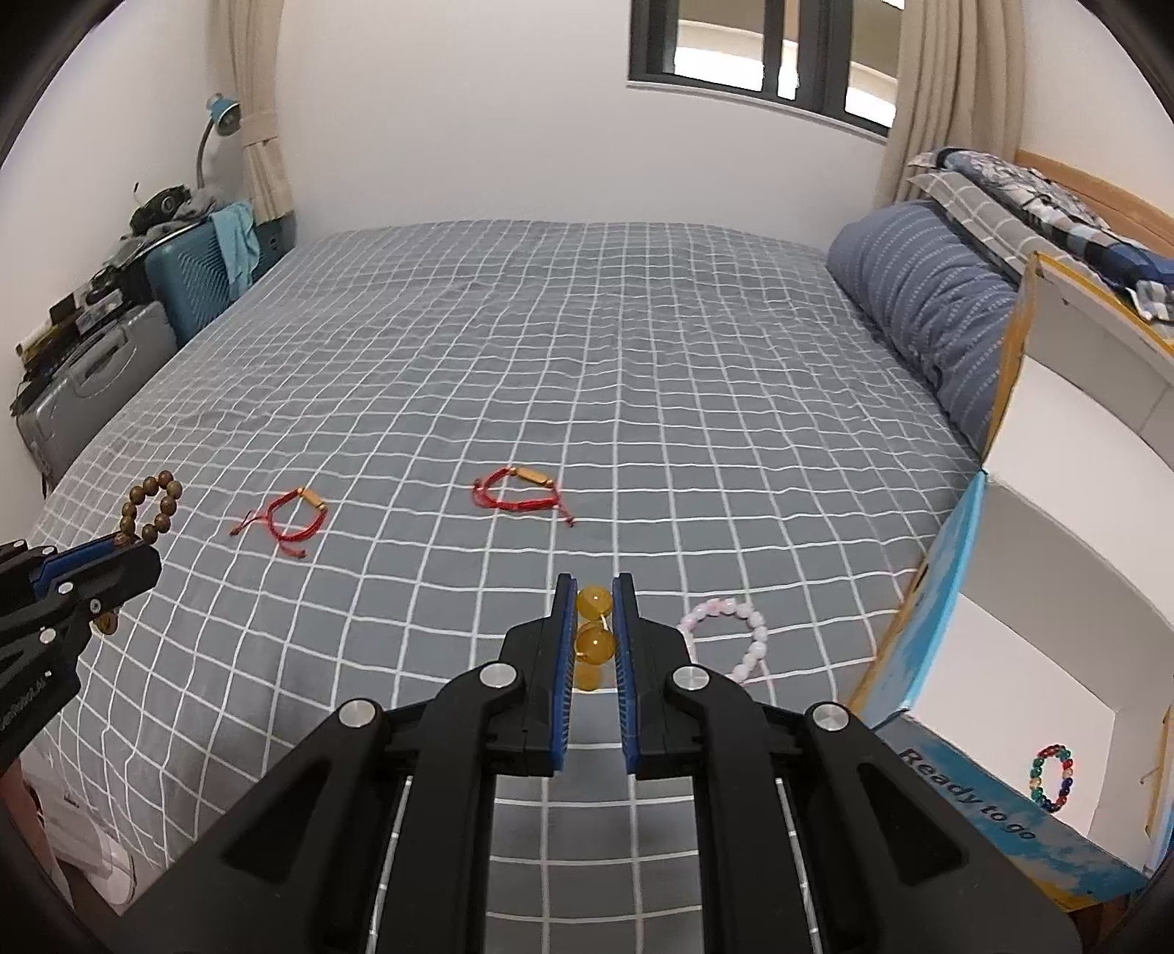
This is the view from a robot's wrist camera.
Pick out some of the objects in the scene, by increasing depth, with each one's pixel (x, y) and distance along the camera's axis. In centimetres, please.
- red string bracelet: [480, 497]; 38.0 cm
- blue-grey pillow: [946, 311]; 52.0 cm

